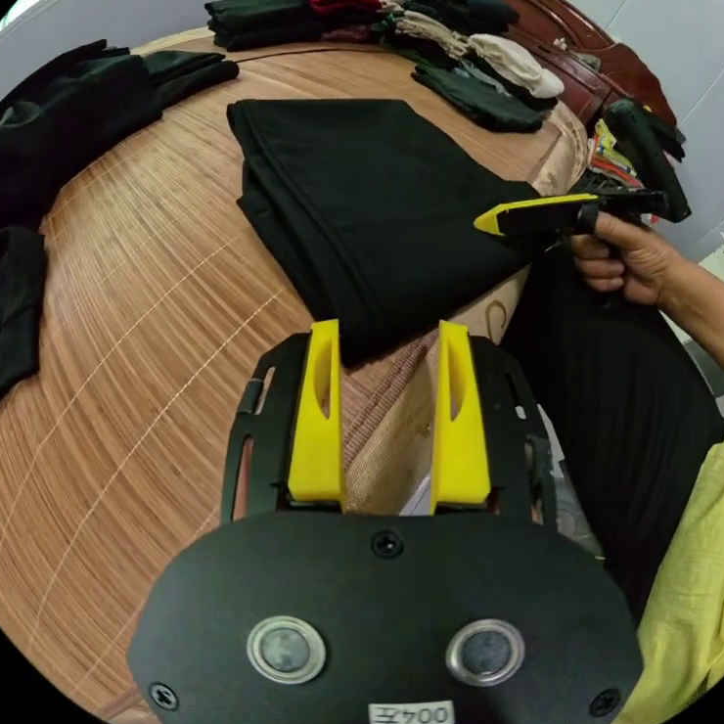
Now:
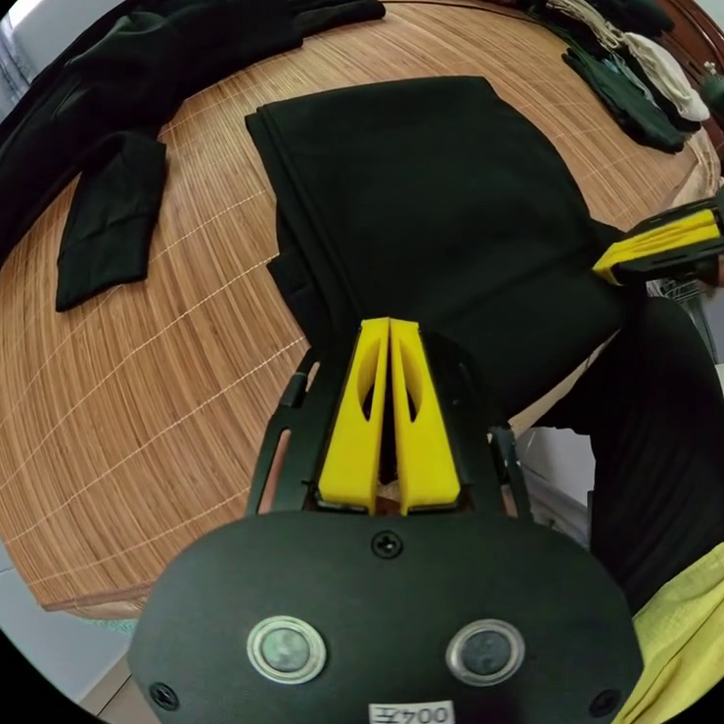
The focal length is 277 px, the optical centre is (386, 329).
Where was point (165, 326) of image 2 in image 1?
[60, 413]
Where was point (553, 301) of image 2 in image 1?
[421, 286]
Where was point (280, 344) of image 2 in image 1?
[158, 406]
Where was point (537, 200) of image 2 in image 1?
[384, 198]
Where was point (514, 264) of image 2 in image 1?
[368, 262]
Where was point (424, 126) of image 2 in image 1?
[261, 161]
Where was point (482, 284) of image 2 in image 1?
[337, 289]
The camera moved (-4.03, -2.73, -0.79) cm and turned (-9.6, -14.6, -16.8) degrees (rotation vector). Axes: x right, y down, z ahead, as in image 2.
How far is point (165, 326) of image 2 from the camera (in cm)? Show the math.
Same point in image 1: (60, 413)
Lens distortion: too large to triangulate
Estimated depth: about 18.3 cm
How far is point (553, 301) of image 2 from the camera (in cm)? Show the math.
Same point in image 1: (421, 286)
Lens distortion: too large to triangulate
Estimated depth: about 19.2 cm
